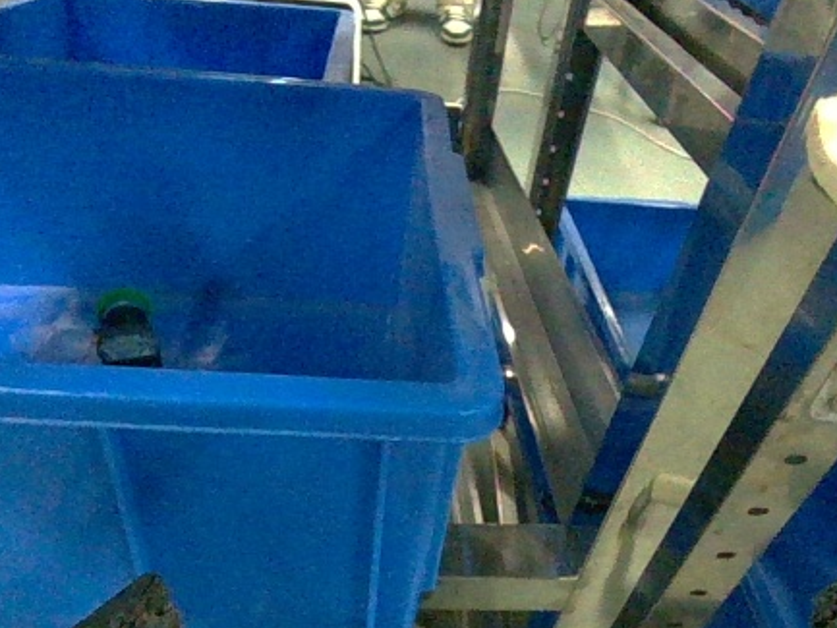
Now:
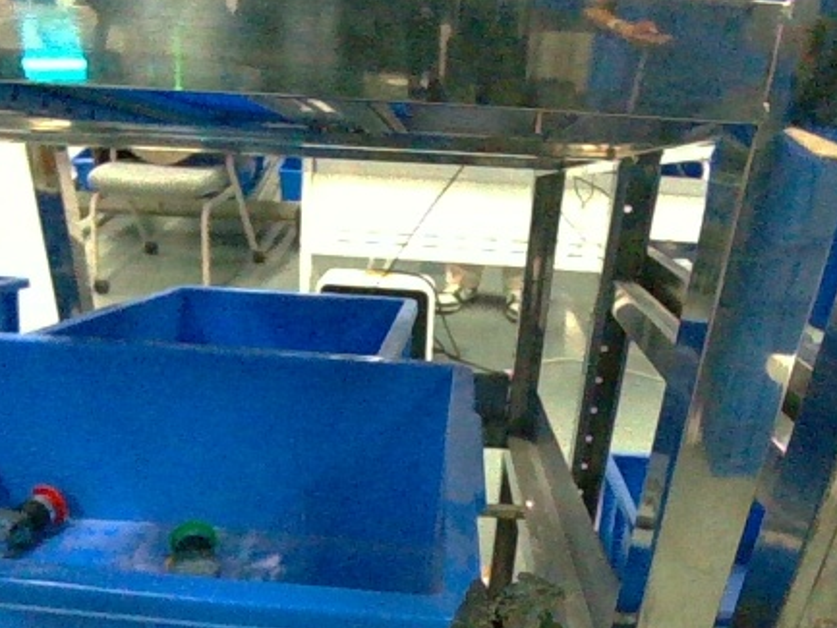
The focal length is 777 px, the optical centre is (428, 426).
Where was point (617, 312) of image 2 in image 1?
[591, 30]
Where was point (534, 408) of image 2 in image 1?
[489, 147]
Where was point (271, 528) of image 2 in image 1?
[212, 291]
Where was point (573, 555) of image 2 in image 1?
[540, 311]
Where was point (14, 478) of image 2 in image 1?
out of view
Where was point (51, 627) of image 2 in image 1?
out of view
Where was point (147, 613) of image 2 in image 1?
[99, 418]
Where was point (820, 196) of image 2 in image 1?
out of view
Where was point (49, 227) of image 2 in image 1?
out of view
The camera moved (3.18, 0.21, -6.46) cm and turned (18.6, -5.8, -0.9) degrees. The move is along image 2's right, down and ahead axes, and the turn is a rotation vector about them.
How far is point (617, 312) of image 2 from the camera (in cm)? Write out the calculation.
Match in image 1: (591, 30)
Lens distortion: small
With the camera's turn undone = (591, 30) rotated by (-18.6, 5.8, 0.9) degrees = (659, 308)
Parallax in x = 659 - 617 = 42 px
Pixels from centre = 659 - 428 = 231 px
Depth = (focal length · move right - pixels from centre · move ahead) / parallax = (777 · 3.18 - 231 · (-6.46)) / 42 = (2470.86 - (-1492.26)) / 42 = 3963.12 / 42 = 94.4 cm
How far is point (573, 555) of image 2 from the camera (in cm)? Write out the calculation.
Match in image 1: (540, 311)
Lens distortion: small
With the camera's turn undone = (540, 311) rotated by (-18.6, 5.8, 0.9) degrees = (623, 568)
Parallax in x = 623 - 573 = 50 px
Pixels from centre = 623 - 428 = 195 px
Depth = (focal length · move right - pixels from centre · move ahead) / parallax = (777 · 3.18 - 195 · (-6.46)) / 50 = (2470.86 - (-1259.7)) / 50 = 3730.56 / 50 = 74.6 cm
